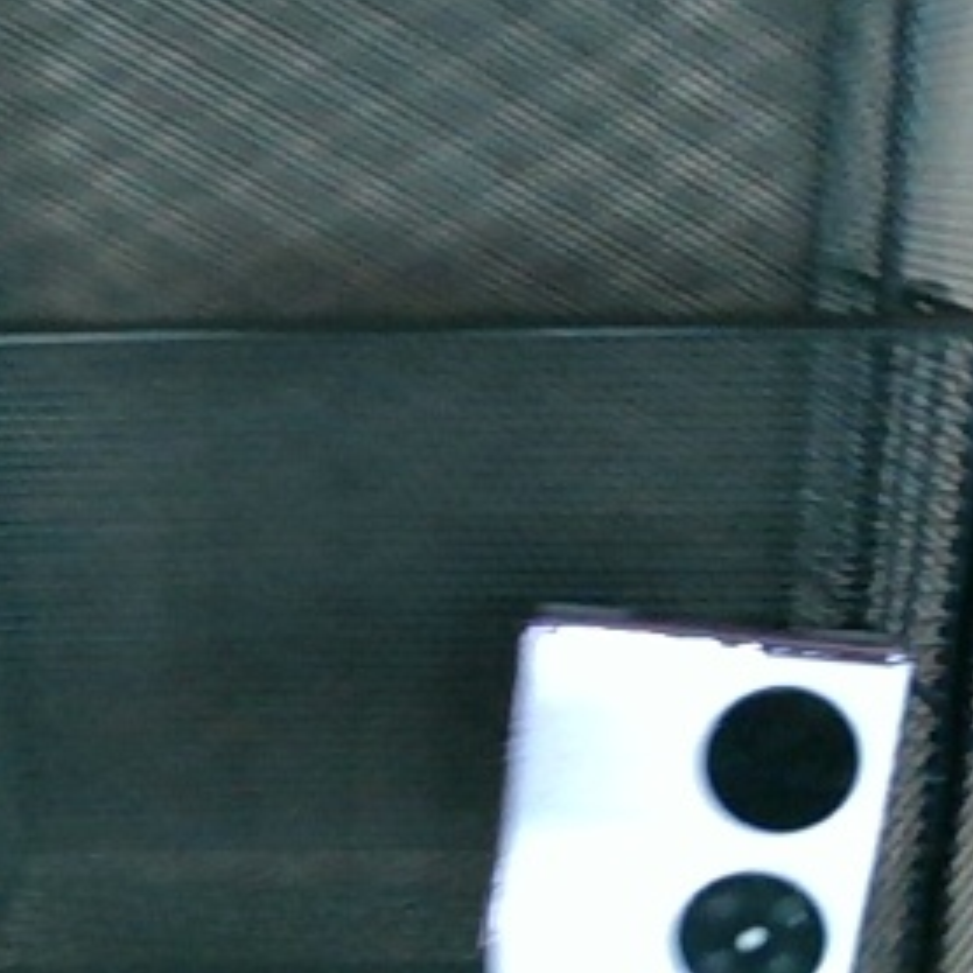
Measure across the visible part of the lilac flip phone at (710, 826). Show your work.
Real span ≈ 7.6 cm
Edges: (501, 799), (879, 848)
Apparent span = sqrt((879 - 501)^2 + (848 - 799)^2) = 381 px
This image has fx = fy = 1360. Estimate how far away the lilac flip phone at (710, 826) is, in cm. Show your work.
Distance from the camera = focal length * real span / apparent span = 1360 * 7.6 / 381 = 27.1 cm
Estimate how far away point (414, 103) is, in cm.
36.9
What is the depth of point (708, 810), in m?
0.271
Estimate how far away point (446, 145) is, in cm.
37.2
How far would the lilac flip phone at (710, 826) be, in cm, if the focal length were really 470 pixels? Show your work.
Distance from the camera = focal length * real span / apparent span = 470 * 7.6 / 381 = 9.4 cm
